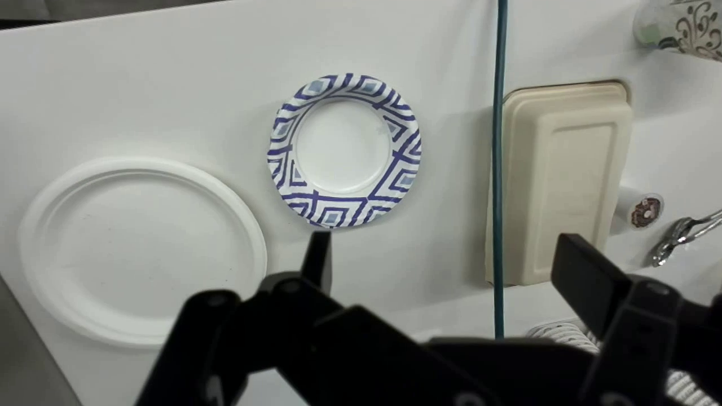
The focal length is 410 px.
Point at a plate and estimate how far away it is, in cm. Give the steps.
Position in the image: (344, 150)
Opposite edges: (275, 184), (413, 115)
Size in the image = √((413 − 275)² + (184 − 115)²) = 154 px
Physical size ≈ 14.9 cm
Distance = focal length × physical size ÷ size in the image = 410 × 14.9 ÷ 154 = 39.7 cm
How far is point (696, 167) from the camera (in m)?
0.543
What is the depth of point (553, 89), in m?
0.406
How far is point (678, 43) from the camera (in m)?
0.401
